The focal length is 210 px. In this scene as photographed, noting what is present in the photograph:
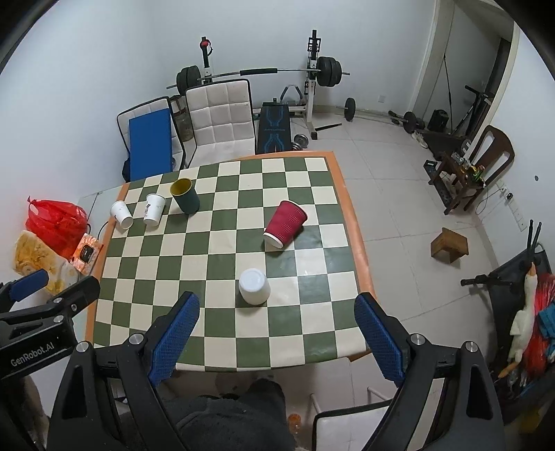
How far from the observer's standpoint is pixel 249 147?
1.252 meters

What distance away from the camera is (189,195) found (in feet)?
1.875

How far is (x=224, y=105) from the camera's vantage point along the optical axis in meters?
1.092

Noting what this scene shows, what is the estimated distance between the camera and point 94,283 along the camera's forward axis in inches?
4.49

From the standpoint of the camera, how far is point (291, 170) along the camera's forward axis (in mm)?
723

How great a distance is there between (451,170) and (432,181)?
309mm

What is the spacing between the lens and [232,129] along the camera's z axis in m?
1.224

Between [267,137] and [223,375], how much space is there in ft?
5.803

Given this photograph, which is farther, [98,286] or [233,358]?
[233,358]

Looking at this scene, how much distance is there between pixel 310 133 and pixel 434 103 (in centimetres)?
202.4

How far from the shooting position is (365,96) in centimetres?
205.5

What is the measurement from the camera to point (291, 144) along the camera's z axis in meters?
1.682

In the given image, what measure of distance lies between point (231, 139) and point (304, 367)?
1437 mm

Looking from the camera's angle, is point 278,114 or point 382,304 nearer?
point 382,304

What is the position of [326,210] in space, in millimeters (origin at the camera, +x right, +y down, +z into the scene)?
(154, -78, 638)

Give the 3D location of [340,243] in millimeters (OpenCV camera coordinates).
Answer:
(181, 22, 581)

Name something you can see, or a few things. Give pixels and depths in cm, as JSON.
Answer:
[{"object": "dark green cup", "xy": [185, 195], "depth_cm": 55.6}, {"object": "red ribbed cup", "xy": [285, 224], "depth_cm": 53.6}]

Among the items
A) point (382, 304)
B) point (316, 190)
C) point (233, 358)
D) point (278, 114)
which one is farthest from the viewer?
point (278, 114)
